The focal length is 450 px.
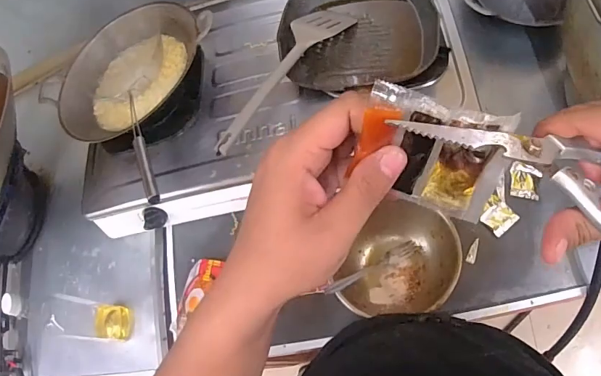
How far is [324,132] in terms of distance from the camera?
237 mm

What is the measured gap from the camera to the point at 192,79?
30.26 inches

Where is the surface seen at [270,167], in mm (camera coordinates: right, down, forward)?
(-17, -11, 243)

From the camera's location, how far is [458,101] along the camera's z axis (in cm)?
65.1

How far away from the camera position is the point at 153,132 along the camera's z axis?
29.71 inches

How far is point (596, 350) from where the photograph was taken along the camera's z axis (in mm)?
1292

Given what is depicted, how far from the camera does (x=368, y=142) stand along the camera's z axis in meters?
0.23

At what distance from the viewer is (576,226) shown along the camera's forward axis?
0.666 ft

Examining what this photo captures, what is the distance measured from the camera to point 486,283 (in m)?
0.64

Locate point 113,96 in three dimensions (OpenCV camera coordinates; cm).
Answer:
(-34.0, -16.4, 73.7)

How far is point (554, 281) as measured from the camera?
1.993 ft
